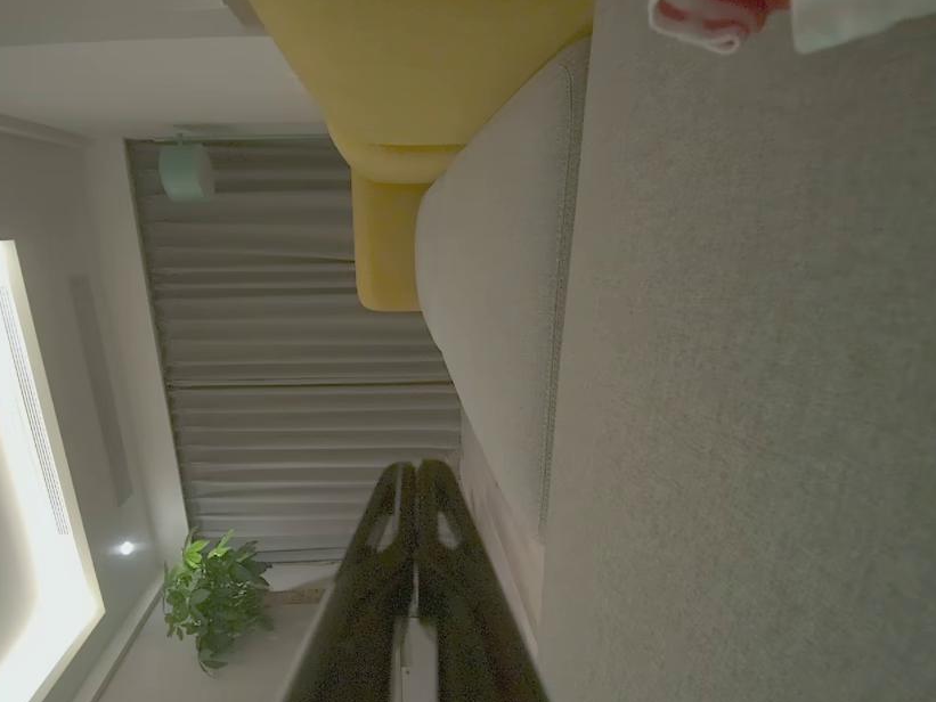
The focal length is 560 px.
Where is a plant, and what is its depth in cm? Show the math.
Position in the image: (214, 586)
Edges: (167, 630), (257, 559)
Span in the image = √((257 - 167)² + (630 - 559)²) = 115 px
Actual span ≈ 74.7 cm
Distance from the camera = focal length · actual span / span in the image = 560 · 74.7 / 115 = 363.8 cm
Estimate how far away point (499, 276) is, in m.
0.691
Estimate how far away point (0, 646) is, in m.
2.881
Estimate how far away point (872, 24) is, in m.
0.111
